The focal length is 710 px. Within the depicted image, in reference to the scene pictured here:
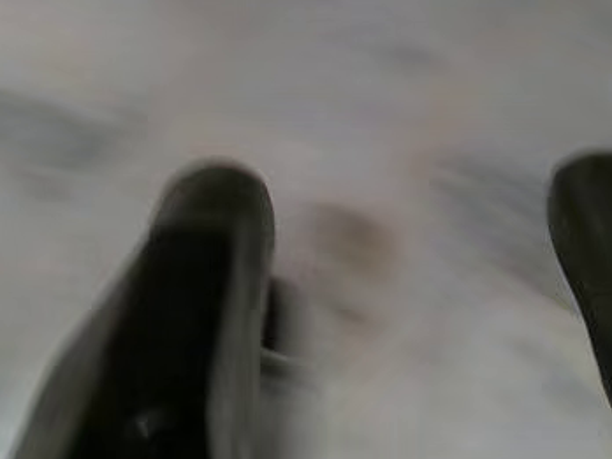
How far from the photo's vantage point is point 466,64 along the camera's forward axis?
0.707 meters

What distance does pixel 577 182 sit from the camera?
96 millimetres

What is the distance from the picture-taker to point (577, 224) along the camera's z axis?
9.3cm

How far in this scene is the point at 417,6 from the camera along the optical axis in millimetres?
701

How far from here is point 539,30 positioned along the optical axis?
712 millimetres

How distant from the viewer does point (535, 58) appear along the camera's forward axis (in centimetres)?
71.3

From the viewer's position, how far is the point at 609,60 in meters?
0.721

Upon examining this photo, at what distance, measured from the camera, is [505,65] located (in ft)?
2.331

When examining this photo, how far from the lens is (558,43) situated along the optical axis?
2.344 feet
